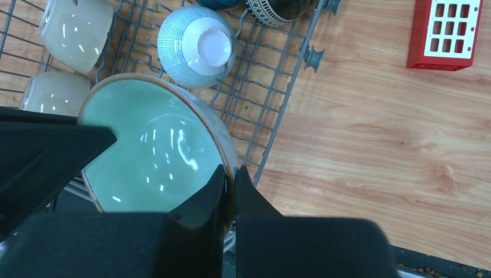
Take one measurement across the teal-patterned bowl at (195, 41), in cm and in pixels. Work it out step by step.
Real span: about 10.0 cm
Edges: (157, 47), (235, 47)
Span in the image = 235 - 157 = 78 px
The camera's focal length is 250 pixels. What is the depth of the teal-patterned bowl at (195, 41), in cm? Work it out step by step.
Distance = focal length * real span / span in the image = 250 * 10.0 / 78 = 32.1 cm
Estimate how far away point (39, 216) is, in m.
0.033
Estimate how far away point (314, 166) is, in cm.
37.9
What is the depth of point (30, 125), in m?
0.134
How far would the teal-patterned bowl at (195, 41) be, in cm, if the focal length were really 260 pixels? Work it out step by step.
Distance = focal length * real span / span in the image = 260 * 10.0 / 78 = 33.3 cm
